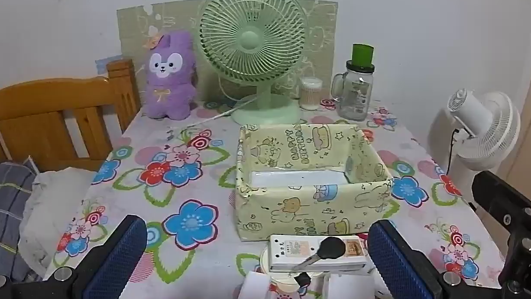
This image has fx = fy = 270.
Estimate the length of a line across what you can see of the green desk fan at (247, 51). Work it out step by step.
Actual size ≈ 20.1 cm
Edges: (198, 47), (300, 56)
Apparent size = sqrt((300 - 198)^2 + (56 - 47)^2) = 102 px
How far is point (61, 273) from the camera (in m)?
0.060
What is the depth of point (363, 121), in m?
0.637
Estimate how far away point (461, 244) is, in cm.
30.2
